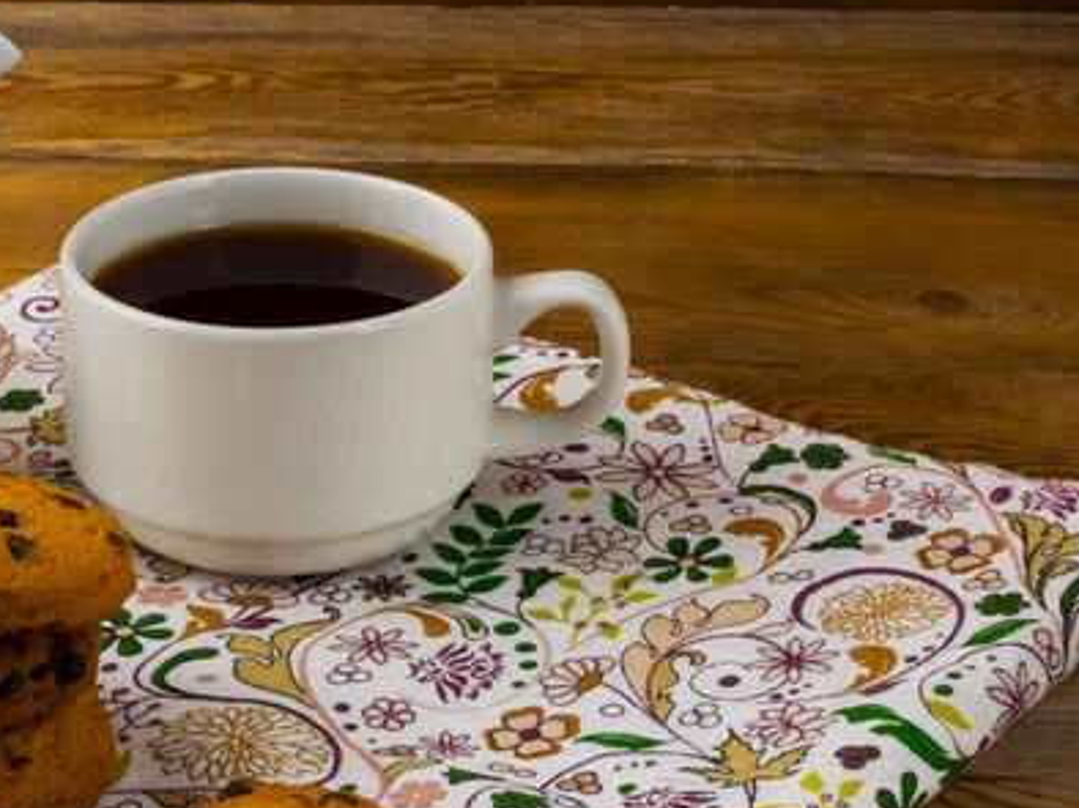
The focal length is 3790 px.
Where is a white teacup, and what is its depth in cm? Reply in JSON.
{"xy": [308, 387], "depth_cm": 77.7}
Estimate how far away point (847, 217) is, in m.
1.059
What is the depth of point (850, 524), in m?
0.828
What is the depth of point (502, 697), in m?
0.766
